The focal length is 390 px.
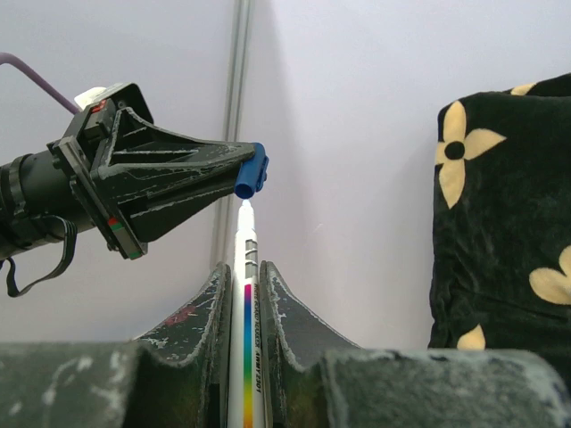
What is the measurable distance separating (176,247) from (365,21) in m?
0.623

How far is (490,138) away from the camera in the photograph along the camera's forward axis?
55.0cm

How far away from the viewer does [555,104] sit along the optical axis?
505mm

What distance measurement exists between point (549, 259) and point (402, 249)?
328mm

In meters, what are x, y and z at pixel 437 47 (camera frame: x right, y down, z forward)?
(0.268, -0.294, 0.699)

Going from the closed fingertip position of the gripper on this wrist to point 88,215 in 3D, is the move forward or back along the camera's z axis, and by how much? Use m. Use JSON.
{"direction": "forward", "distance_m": 0.061}

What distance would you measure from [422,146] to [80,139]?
0.641 m

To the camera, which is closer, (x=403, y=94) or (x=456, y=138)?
(x=456, y=138)

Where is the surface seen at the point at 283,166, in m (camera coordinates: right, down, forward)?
(-0.007, -0.110, 0.895)

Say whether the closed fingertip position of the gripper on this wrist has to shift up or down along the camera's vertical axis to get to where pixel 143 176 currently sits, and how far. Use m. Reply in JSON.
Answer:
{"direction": "up", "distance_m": 0.041}

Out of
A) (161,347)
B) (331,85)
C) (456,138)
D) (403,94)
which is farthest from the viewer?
(331,85)

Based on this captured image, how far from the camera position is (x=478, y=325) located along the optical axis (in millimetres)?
508

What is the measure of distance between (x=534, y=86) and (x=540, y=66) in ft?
0.259

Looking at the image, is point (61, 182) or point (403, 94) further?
point (403, 94)

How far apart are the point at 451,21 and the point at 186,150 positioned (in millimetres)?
640

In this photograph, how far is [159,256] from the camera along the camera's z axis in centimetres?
85.3

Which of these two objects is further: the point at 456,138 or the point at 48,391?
the point at 456,138

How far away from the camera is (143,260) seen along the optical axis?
0.818 metres

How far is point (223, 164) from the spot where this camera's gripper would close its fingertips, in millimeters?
81

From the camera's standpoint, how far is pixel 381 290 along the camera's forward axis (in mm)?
811

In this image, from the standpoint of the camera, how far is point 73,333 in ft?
2.328

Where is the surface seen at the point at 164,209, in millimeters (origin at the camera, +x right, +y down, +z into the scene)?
(-69, -3, 217)

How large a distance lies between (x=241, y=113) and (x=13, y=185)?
2.459 feet

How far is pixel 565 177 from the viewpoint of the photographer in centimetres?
46.9

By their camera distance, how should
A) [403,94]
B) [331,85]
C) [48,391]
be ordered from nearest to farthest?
[48,391], [403,94], [331,85]

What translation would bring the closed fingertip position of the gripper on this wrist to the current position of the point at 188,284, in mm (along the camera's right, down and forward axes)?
(-230, 157, 807)

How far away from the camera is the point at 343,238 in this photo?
84.1 centimetres
